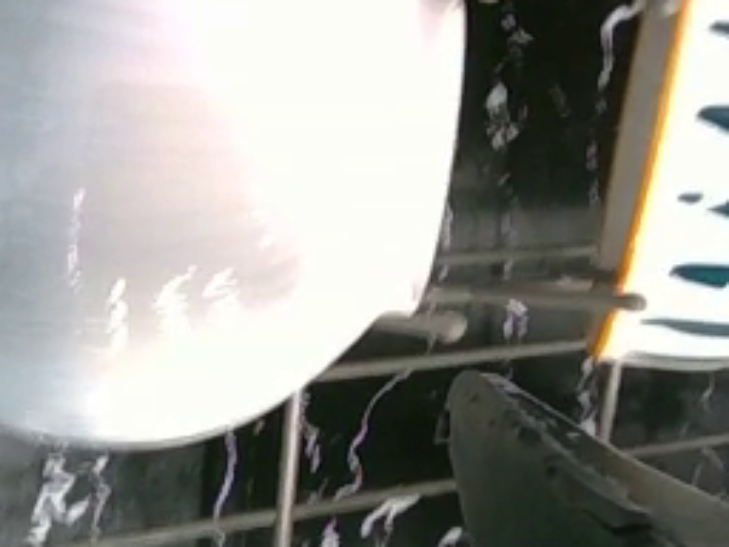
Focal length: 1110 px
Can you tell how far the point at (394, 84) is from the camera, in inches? 6.7
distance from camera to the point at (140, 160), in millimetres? 150
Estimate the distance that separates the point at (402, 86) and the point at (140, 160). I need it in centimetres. 4.5
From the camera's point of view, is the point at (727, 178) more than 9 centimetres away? yes
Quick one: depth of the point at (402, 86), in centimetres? 17.3
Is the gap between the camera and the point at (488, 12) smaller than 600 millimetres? yes
